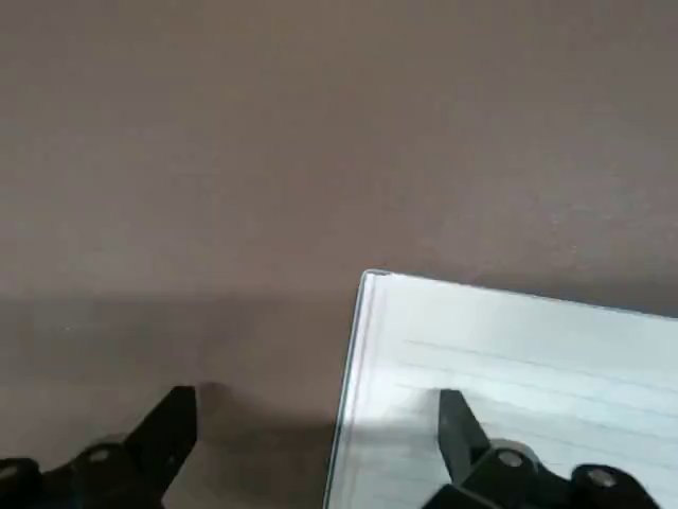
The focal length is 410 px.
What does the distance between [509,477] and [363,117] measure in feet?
0.401

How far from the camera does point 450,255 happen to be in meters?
0.150

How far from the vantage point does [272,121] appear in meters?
0.154

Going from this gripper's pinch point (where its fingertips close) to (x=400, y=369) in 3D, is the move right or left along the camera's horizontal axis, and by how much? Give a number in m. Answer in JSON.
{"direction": "right", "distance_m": 0.029}

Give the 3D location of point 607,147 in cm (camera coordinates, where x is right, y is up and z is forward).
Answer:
(9.8, 4.1, 14.9)

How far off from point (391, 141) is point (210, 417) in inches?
4.80

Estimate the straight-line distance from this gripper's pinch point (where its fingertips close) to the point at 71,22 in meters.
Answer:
0.171

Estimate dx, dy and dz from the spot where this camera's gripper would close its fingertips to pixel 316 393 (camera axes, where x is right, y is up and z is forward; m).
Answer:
(-0.001, 0.002, -0.006)

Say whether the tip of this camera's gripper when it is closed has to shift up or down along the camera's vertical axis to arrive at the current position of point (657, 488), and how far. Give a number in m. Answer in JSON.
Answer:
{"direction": "down", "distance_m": 0.026}

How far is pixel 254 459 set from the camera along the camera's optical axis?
0.493 feet

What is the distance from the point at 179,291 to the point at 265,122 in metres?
0.071

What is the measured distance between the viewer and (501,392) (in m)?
0.142

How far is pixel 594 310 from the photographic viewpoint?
0.137 m

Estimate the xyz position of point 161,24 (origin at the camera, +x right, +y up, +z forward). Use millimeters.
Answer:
(-69, 90, 156)

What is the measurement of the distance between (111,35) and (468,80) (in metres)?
0.137

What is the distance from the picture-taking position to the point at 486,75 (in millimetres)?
151

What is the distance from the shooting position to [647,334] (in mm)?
137

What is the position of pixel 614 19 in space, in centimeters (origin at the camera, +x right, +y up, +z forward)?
(10.1, 8.9, 15.0)

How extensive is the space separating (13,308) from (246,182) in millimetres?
101

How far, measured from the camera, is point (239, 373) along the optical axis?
0.496 ft

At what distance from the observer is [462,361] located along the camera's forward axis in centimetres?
14.3

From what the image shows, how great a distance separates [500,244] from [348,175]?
61 mm
